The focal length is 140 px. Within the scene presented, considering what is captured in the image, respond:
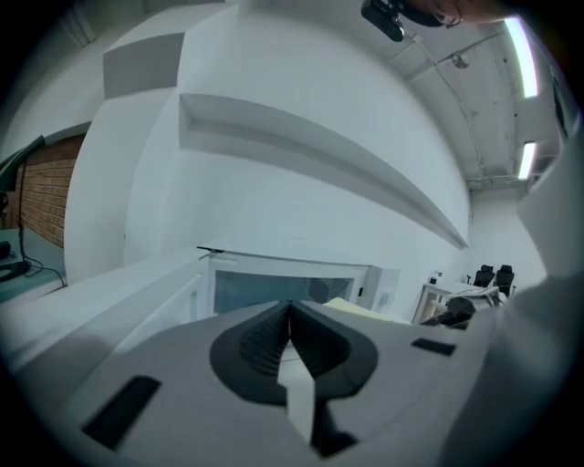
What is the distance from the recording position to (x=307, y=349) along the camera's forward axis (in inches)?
3.18

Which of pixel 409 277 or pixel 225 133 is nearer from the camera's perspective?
pixel 225 133

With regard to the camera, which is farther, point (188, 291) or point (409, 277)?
point (409, 277)

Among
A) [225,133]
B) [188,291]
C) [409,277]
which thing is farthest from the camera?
[409,277]

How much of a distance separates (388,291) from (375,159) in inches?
23.96

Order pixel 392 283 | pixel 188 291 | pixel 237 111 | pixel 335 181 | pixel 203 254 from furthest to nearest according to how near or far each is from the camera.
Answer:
pixel 335 181 → pixel 237 111 → pixel 392 283 → pixel 203 254 → pixel 188 291

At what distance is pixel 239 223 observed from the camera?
51.8 centimetres

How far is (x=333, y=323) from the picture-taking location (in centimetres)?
6.8

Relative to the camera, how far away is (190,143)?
0.43 meters

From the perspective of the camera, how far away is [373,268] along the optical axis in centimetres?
28.7

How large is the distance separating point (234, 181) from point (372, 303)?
60.1 cm

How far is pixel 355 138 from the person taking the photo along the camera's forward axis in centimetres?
49.4

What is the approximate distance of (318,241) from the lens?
638mm

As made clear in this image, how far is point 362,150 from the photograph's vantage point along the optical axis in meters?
0.54

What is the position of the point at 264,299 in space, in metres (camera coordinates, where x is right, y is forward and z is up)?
(-0.099, 0.457, -0.235)

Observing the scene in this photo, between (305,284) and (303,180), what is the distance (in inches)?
17.48

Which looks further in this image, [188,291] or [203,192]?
[203,192]

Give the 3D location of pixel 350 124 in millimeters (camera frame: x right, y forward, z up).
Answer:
(257, 483, 480)

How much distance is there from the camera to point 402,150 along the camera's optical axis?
2.028 feet

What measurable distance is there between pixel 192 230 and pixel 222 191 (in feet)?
0.63

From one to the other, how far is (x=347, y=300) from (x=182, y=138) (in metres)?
0.79

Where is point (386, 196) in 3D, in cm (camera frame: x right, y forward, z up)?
(63.4, 80.3, 25.1)

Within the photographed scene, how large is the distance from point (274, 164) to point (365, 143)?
425 mm
